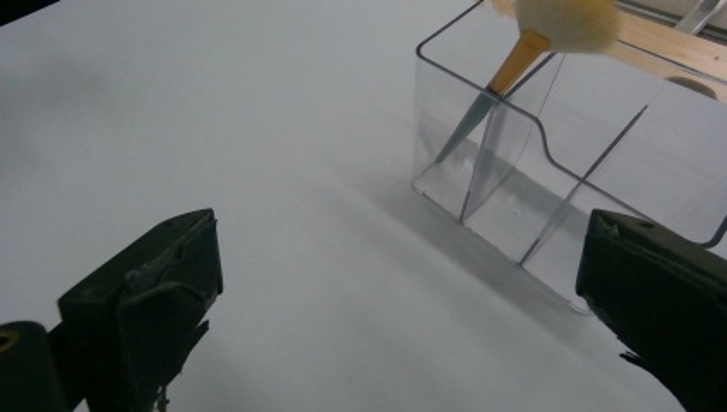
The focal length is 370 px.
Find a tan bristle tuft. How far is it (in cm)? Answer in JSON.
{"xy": [576, 23], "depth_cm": 9.5}
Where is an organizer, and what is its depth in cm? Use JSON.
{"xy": [602, 136], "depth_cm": 25.5}
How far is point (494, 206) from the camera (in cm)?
22.4
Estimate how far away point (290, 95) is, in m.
0.30
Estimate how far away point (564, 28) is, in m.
0.10
